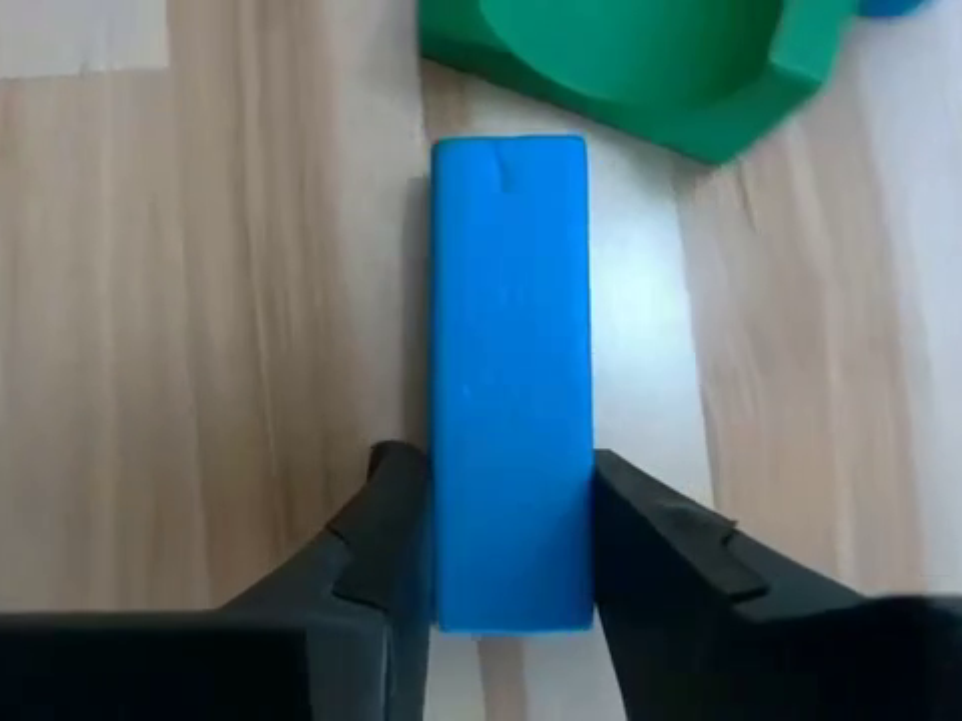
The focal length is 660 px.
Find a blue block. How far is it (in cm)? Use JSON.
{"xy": [512, 431], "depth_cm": 9.8}
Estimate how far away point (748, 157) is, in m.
0.111
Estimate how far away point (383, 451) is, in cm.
10.4
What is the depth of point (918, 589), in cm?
10.8
